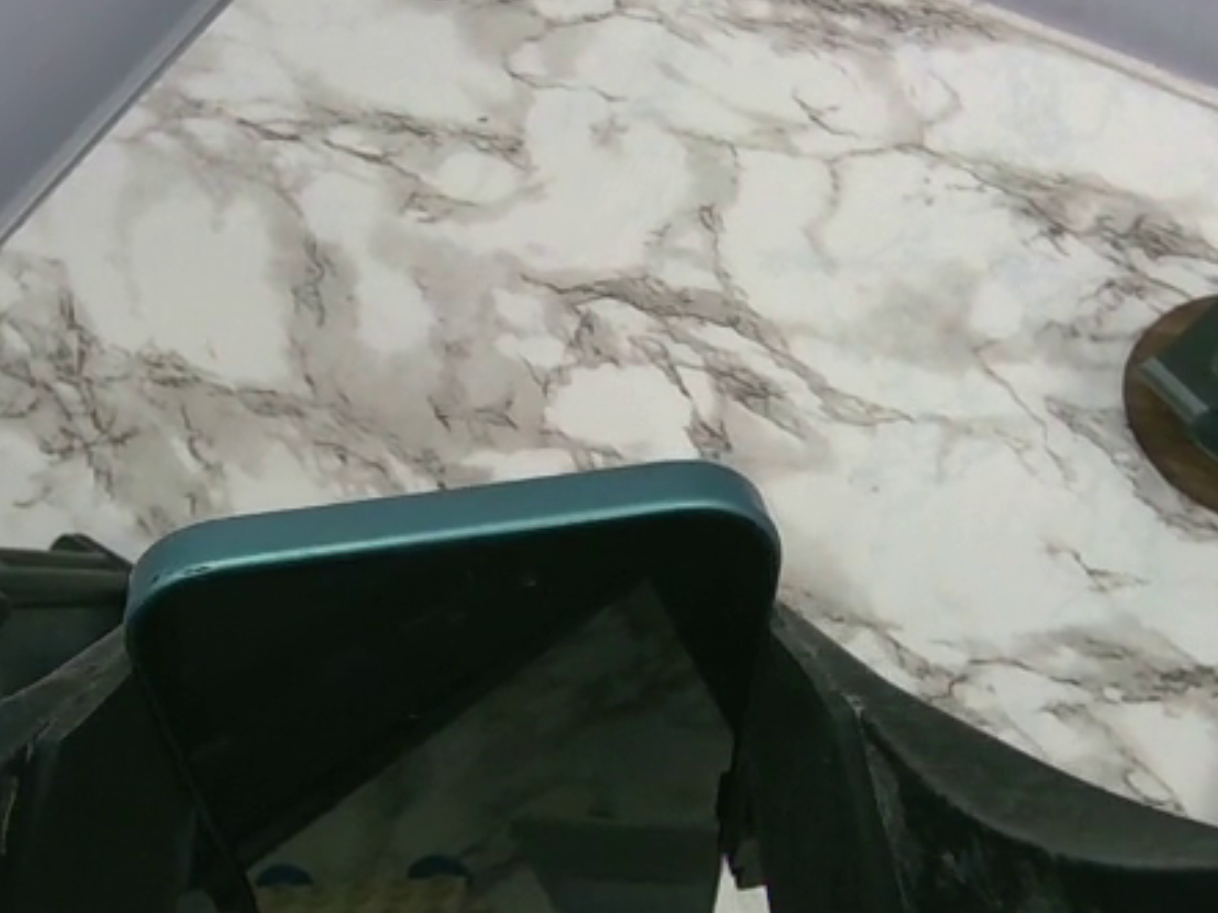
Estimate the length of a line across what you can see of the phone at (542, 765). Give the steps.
True size ≈ 6.7 cm
Endpoints: (202, 809), (734, 741)
Size in the image = √((734 - 202)² + (809 - 741)²) = 536 px
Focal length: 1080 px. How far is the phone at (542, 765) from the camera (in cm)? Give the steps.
Depth = focal length × true size / size in the image = 1080 × 6.7 / 536 = 13.5 cm
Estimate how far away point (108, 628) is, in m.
0.379
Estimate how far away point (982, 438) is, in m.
0.396
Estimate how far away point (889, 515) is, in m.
0.386
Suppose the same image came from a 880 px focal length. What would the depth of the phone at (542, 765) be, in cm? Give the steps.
Depth = focal length × true size / size in the image = 880 × 6.7 / 536 = 11.0 cm
